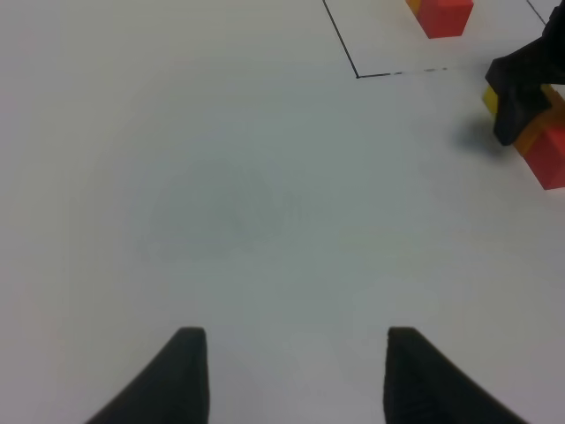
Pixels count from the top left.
### In terms of distance to the camera, which is greater: the point at (344,209) or the point at (435,329)? Answer in a sentence.
The more distant is the point at (344,209).

### If I'm looking through this camera, how far away is the point at (407,18), in cm? Tell me briefly.
Looks like 61.2 centimeters.

### Tell me the distance between the camera and the point at (550,34). Use cm. Answer in a sentence.
It's about 41.4 centimeters away.

### Checking: how far is the point at (204,168) from my camera right now, in cm? Tell me briefly.
Around 44.9 centimeters.

### How far from the camera would you say the point at (527,213) is, in cm? Tell me briefly.
44.7 centimeters from the camera.

### depth of the point at (350,334)
Use cm. Tell me briefly.
36.5 centimeters from the camera.

### How far is the point at (344,209) from the point at (527,213), in cm? Answer in a sentence.
My estimate is 15.3 centimeters.

